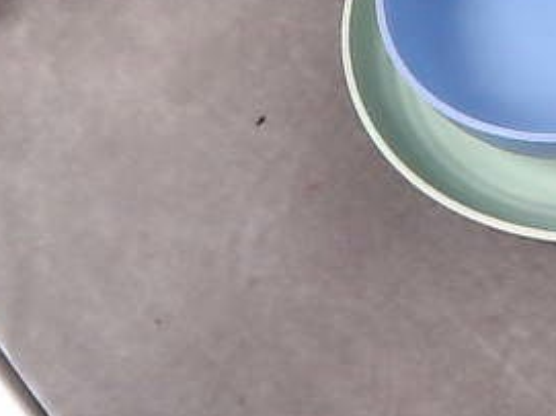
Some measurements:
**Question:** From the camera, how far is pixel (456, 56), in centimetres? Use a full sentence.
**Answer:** The depth of pixel (456, 56) is 36.6 centimetres.

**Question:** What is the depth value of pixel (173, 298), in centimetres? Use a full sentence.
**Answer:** From the viewpoint of this photo, pixel (173, 298) is 38.7 centimetres away.

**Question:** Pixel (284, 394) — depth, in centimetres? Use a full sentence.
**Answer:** The estimated depth of pixel (284, 394) from the camera is 35.4 centimetres.

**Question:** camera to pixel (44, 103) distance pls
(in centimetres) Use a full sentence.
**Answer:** Pixel (44, 103) is at a depth of 45.3 centimetres.

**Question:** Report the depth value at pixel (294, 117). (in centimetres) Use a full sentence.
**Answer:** Seen from the camera, pixel (294, 117) lies at a depth of 40.3 centimetres.

